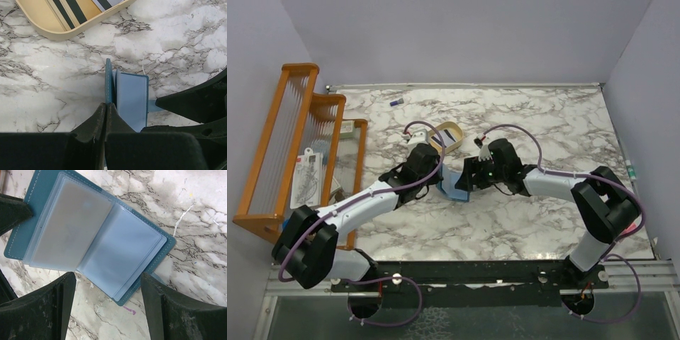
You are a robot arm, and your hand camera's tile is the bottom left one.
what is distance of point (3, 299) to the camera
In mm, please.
Approximately 374 millimeters.
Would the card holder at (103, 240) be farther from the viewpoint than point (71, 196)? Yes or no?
yes
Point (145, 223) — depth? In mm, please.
About 168 millimeters from the camera.
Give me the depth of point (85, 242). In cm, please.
Maybe 18.0 centimeters.
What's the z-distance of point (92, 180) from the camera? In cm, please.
It's 20.9 centimeters away.
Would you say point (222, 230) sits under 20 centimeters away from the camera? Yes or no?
yes
